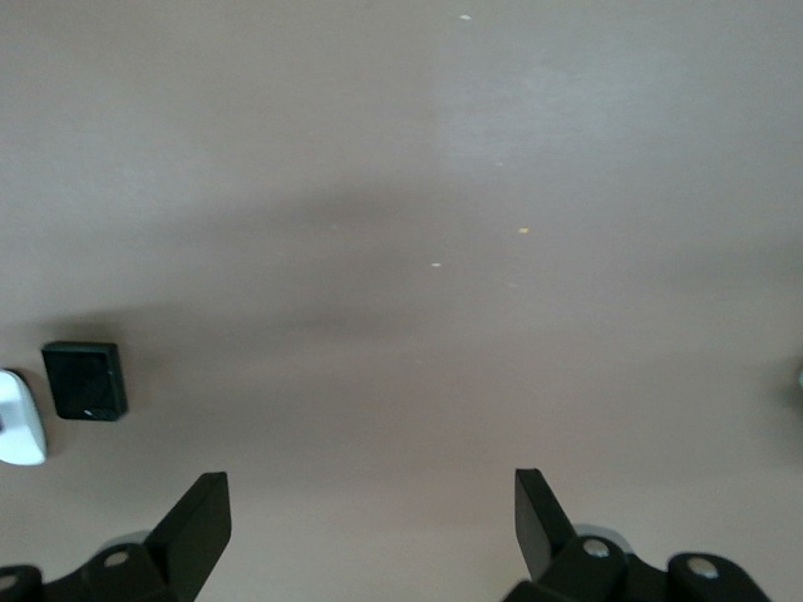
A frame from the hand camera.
the mouse depth (from camera):
51.8 cm
the phone est. width:
7.6 cm
camera range to the phone:
49.1 cm
